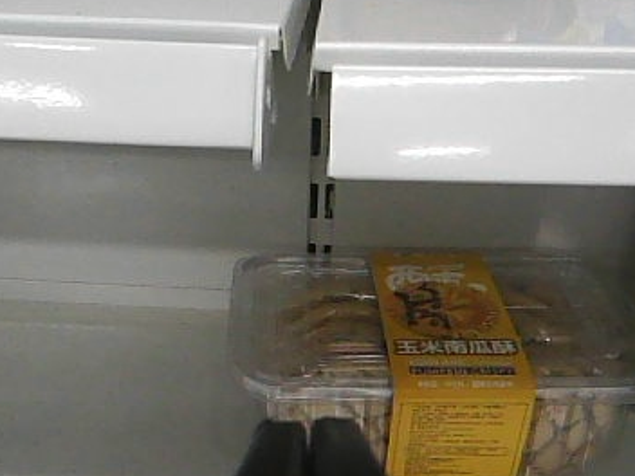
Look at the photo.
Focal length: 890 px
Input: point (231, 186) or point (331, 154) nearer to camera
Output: Looking at point (231, 186) and point (331, 154), the camera sits closer to point (331, 154).
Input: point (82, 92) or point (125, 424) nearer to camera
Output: Looking at point (82, 92) and point (125, 424), the camera sits closer to point (82, 92).
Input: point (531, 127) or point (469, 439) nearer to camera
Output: Looking at point (531, 127) and point (469, 439), the camera sits closer to point (531, 127).
